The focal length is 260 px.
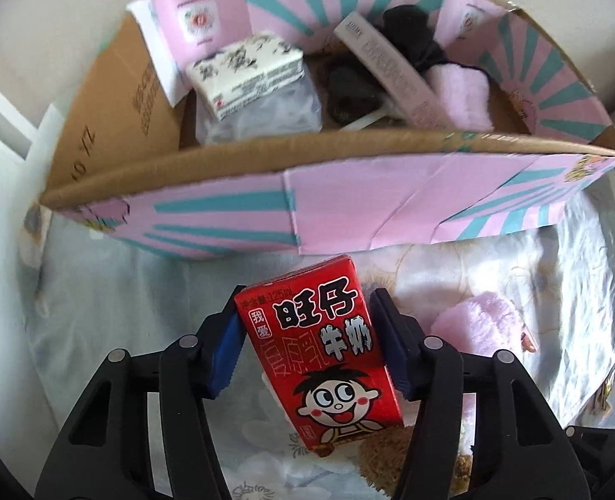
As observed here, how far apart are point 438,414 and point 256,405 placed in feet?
0.352

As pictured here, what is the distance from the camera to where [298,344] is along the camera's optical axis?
0.091 metres

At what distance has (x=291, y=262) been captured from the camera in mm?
147

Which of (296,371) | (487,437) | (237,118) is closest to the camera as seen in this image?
(487,437)

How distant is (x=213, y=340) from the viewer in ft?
0.245

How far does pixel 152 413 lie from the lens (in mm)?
113

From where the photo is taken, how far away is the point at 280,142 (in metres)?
0.062

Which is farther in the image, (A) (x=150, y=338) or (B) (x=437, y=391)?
(A) (x=150, y=338)

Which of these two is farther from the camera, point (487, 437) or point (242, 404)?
point (242, 404)

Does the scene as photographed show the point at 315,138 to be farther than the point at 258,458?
No

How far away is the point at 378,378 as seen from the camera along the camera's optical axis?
87 mm

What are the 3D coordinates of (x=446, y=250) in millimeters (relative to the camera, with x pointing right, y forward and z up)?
(90, 150, 0)

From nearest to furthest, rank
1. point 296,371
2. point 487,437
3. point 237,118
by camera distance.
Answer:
point 487,437 < point 296,371 < point 237,118

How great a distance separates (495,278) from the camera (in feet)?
0.480

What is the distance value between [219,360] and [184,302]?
76 millimetres

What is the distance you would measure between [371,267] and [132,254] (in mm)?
147

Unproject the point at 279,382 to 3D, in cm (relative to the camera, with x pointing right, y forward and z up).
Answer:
(-1.1, 9.1, -5.2)

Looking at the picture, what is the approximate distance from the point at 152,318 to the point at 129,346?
0.081 ft

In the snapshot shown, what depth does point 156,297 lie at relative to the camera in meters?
0.130

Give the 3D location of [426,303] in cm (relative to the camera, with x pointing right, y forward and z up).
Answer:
(7.2, 14.3, -3.2)

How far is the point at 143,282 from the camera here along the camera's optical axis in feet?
0.432

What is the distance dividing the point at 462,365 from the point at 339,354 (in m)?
0.045

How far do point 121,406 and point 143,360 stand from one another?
23 millimetres
